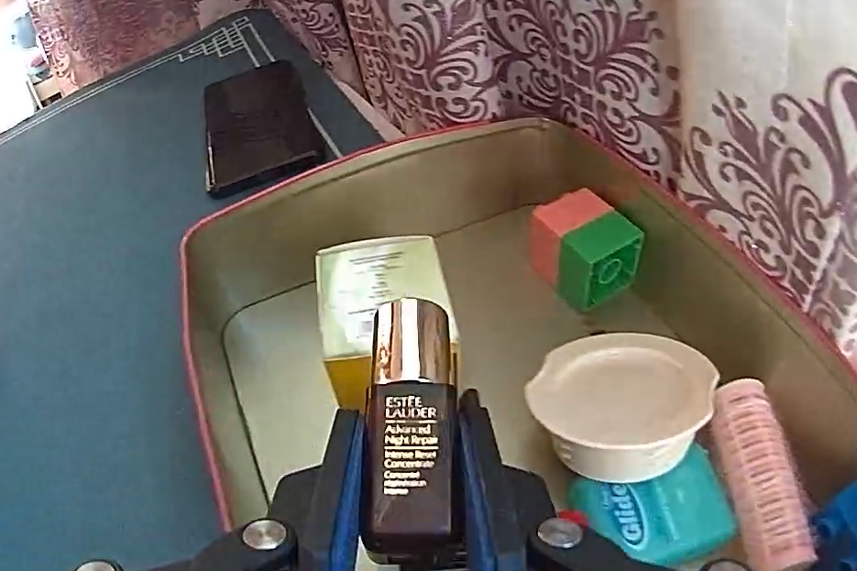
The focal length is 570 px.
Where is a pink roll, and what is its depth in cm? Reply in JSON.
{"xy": [759, 474], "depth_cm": 14.9}
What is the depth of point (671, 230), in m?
0.205
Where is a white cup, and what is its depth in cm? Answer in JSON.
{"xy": [621, 400], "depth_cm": 18.0}
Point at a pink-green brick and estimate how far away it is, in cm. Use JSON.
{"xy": [589, 249], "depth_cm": 21.8}
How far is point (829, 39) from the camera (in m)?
0.090
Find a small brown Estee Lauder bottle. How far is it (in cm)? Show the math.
Pixel: (411, 437)
Endpoints: (366, 429), (455, 432)
Apparent size = sqrt((455 - 366)^2 + (432 - 429)^2) = 89 px
Actual size ≈ 1.8 cm
Depth = focal length * actual size / apparent size = 570 * 1.8 / 89 = 11.5 cm
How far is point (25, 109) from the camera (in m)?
2.575
